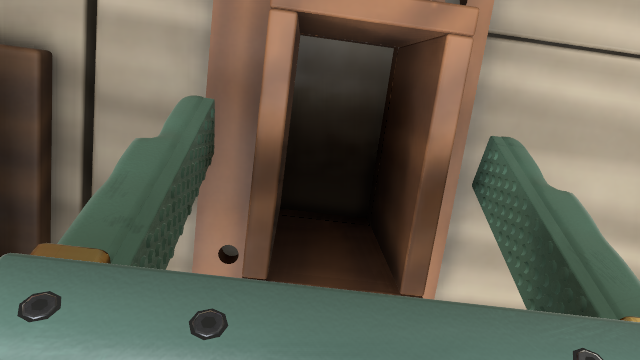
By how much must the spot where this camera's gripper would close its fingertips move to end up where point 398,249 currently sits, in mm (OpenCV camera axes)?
(17, 35, 4)

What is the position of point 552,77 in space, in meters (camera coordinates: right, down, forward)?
(0.106, -0.047, 0.214)

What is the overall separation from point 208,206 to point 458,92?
12.4 cm

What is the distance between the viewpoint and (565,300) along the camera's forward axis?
9.8cm

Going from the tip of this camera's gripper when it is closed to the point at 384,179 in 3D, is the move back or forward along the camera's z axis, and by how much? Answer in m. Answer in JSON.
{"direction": "forward", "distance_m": 0.042}

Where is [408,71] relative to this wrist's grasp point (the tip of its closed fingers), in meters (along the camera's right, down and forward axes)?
(0.023, -0.029, 0.022)

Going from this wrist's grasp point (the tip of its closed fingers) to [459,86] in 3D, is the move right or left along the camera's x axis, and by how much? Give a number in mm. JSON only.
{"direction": "right", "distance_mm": 30}

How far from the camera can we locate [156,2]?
0.201 meters

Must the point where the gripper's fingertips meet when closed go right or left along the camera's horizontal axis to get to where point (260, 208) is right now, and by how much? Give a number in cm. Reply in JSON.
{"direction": "left", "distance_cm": 2.7}

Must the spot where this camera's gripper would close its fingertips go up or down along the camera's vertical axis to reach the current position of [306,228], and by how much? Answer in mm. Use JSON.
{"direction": "down", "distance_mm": 32}

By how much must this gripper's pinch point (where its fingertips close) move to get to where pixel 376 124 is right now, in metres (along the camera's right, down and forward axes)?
(0.016, -0.014, 0.064)

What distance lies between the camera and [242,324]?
6.0cm

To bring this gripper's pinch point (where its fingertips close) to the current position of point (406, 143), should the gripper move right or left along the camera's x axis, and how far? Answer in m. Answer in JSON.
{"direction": "right", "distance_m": 0.021}

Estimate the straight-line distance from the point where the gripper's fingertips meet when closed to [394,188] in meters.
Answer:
0.032

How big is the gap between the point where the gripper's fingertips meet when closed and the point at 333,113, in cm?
6.5

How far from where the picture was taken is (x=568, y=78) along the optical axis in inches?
8.43

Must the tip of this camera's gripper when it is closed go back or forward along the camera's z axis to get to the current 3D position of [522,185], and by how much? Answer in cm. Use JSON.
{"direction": "back", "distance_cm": 2.7}

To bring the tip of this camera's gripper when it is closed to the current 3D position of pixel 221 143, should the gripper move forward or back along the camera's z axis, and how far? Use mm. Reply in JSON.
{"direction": "forward", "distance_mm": 53}

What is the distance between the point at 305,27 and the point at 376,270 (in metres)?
0.091

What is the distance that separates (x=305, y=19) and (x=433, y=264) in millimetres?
132
